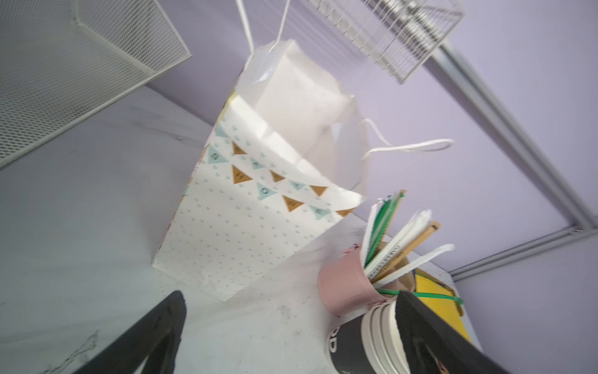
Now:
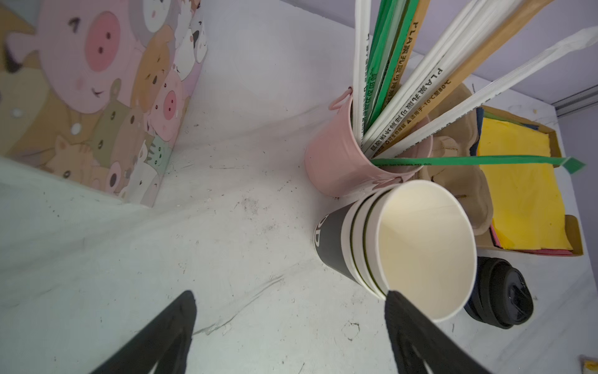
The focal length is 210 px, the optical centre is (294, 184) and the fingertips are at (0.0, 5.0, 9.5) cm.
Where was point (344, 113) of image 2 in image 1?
[355, 257]
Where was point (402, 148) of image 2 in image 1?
[383, 283]
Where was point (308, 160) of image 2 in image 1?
[320, 283]
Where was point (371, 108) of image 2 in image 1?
[365, 257]
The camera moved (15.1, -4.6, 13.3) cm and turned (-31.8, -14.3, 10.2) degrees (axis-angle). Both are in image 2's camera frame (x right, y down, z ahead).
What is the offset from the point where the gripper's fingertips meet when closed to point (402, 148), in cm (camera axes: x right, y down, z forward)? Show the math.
Match in image 1: (383, 283)
Lens distortion: small
Without the rotation = (383, 283) rotated by (31.8, 14.3, -10.2) degrees = (451, 142)
Shift in x = 451 − 402 = 49 px
Pixels from centre = 451 − 294 = 157 px
Depth = (focal length × move right − pixels from centre × move ahead) ÷ shift = (210 × 15.1 − 157 × 13.3) ÷ 49 = (3171 − 2088.1) ÷ 49 = 1082.9 ÷ 49 = 22.1 cm
Right of the camera ≈ 11.5 cm
Down from the camera ≈ -3.5 cm
Offset = (right, down, depth) − fingertips = (11.5, -3.5, 22.1) − (0.0, 5.0, 9.5) = (11.5, -8.5, 12.6) cm
Between the fingers? no
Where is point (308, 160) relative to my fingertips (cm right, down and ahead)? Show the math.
Match in image 1: (320, 283)
Lens distortion: small
Without the rotation = (320, 283) rotated by (31.8, 14.3, -10.2) degrees = (379, 151)
Shift in x = 379 − 308 = 71 px
Pixels from centre = 379 − 294 = 85 px
Depth = (focal length × move right − pixels from centre × move ahead) ÷ shift = (210 × 15.1 − 85 × 13.3) ÷ 71 = (3171 − 1130.5) ÷ 71 = 2040.5 ÷ 71 = 28.7 cm
Right of the camera ≈ 1.9 cm
Down from the camera ≈ -3.0 cm
Offset = (right, down, depth) − fingertips = (1.9, -3.0, 28.7) − (0.0, 5.0, 9.5) = (1.9, -8.0, 19.2) cm
Between the fingers? no
